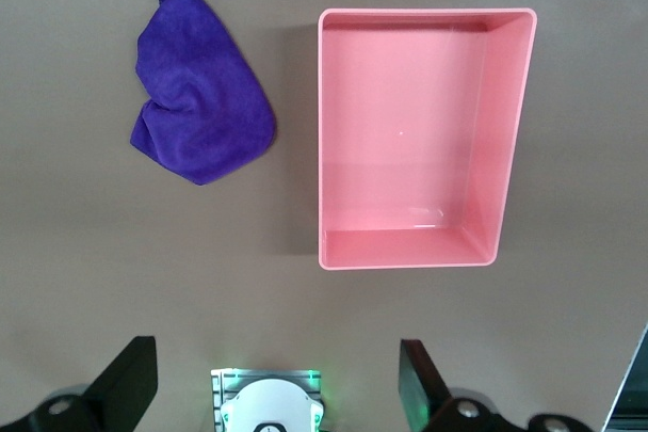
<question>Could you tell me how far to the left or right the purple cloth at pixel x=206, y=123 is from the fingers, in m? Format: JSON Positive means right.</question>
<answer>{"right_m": -0.125}</answer>
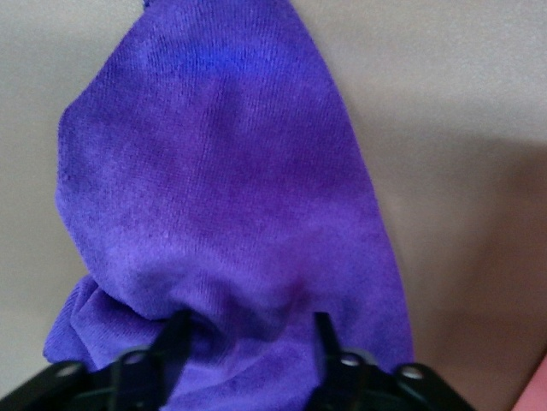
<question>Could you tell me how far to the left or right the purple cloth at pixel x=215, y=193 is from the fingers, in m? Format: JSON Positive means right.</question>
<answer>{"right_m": -0.012}</answer>
